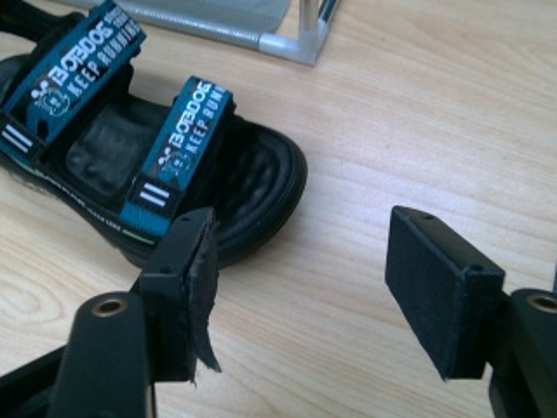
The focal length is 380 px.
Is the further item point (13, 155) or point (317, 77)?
point (317, 77)

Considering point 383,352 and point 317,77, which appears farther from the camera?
point 317,77

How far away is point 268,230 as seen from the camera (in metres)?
0.16

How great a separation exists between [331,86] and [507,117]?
9.9 centimetres

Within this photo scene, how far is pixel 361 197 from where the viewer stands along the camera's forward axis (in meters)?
0.20

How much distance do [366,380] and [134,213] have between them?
0.12m

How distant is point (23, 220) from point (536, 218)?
27.3cm

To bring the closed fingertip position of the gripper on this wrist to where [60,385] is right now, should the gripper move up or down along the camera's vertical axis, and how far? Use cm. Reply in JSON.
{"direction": "down", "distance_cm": 1.7}

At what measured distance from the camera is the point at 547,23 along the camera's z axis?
0.758 feet

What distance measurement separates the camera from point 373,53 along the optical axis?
0.758 feet

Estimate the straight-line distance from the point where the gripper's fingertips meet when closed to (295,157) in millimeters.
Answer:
66

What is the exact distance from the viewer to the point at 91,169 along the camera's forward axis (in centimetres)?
18.7

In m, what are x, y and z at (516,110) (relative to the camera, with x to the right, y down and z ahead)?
(0.133, -0.055, 0.213)

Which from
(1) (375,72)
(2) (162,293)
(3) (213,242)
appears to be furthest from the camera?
(1) (375,72)

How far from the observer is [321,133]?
0.21 metres

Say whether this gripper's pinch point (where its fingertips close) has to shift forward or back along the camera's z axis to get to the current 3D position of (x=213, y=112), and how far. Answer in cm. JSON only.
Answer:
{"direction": "forward", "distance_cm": 4.0}

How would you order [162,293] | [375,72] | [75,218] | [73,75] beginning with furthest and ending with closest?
[375,72]
[75,218]
[73,75]
[162,293]

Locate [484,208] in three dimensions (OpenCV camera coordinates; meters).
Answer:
(0.106, 0.000, 0.196)

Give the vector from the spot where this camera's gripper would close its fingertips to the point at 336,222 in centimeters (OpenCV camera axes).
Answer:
(2.4, 0.0, 8.5)

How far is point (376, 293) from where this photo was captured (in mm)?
184

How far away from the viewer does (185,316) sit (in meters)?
0.07

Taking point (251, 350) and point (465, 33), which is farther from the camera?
point (465, 33)

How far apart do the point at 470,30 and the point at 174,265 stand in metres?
0.24

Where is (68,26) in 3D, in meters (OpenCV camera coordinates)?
(-0.077, -0.066, 0.135)

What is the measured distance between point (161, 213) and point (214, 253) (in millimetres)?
61

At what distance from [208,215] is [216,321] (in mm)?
100

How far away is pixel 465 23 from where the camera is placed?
0.23m
